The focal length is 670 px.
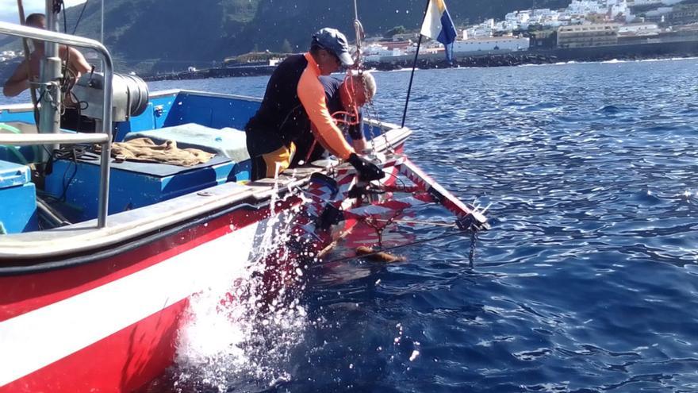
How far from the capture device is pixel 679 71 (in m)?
43.5

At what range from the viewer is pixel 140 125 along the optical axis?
8516mm

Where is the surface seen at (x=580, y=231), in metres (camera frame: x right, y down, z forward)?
(2.56, 0.39, 7.38)

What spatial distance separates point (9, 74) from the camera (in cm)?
612

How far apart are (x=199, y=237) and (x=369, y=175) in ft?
5.30

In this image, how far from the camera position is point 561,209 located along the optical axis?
8.28 meters

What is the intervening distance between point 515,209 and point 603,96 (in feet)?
59.2

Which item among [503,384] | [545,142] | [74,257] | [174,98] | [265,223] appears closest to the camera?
[74,257]

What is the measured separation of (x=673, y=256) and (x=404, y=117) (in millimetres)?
3108

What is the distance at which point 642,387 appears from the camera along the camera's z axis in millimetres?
4242

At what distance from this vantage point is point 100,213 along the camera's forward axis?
3742 mm

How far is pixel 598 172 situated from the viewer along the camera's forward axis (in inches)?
396

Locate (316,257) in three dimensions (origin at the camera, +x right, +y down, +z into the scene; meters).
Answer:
(-0.31, 0.57, 6.27)

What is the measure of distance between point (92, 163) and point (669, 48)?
86.3 m

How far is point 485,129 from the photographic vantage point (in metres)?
16.3

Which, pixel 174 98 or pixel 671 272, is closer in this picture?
pixel 671 272

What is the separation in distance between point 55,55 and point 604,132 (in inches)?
482

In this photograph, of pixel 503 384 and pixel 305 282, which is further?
pixel 305 282

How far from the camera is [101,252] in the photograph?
12.1 ft

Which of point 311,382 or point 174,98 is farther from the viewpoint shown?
point 174,98

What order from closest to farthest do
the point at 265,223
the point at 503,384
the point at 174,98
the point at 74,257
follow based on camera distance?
the point at 74,257
the point at 503,384
the point at 265,223
the point at 174,98

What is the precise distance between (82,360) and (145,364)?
599 mm

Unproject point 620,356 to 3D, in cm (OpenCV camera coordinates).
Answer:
(189, 111, 464)
